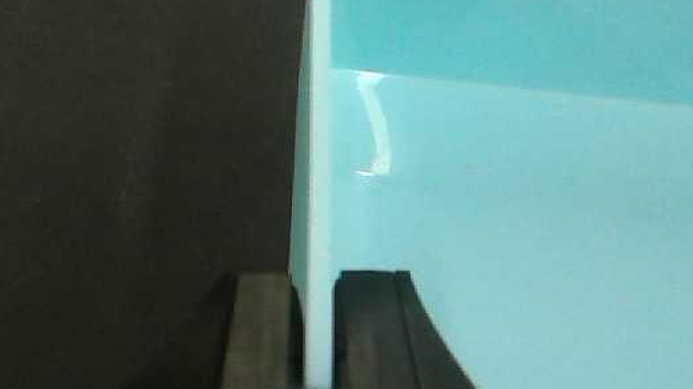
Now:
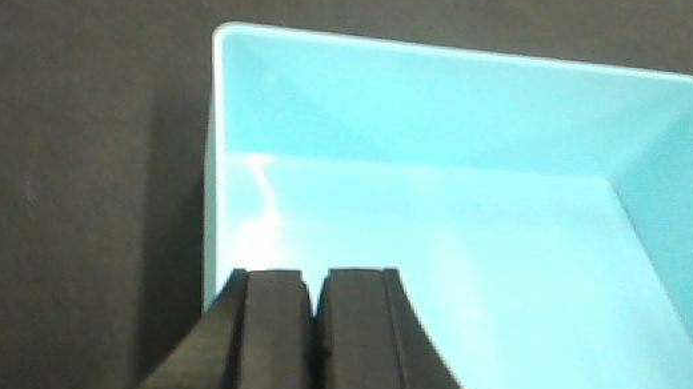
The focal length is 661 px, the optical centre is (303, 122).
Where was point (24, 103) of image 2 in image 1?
[124, 112]
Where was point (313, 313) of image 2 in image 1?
on the gripper
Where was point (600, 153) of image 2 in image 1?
out of view
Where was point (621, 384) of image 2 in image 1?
out of view
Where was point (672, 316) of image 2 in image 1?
out of view
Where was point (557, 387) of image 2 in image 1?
out of view
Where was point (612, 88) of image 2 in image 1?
out of view
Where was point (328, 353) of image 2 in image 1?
on the gripper
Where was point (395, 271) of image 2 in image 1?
on the gripper
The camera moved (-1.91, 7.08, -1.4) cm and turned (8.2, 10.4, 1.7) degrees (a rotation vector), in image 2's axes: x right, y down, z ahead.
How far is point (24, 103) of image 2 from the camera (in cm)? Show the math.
In image 1: (124, 112)
Lens distortion: small
Without the rotation = (124, 112) rotated by (-8.2, -10.4, -1.7) degrees = (-14, 218)
Parallax in y = 218 - 103 = 115 px
Pixels from centre = 218 - 122 = 96 px
Depth = (focal length * move down - pixels from centre * move ahead) / parallax = (661 * 7.08 - 96 * (-1.4)) / 115 = (4679.88 - (-134.4)) / 115 = 4814.28 / 115 = 41.9 cm
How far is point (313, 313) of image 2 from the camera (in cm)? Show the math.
In image 1: it moves with the camera, so can't triangulate
Estimated depth ≈ 10.1 cm
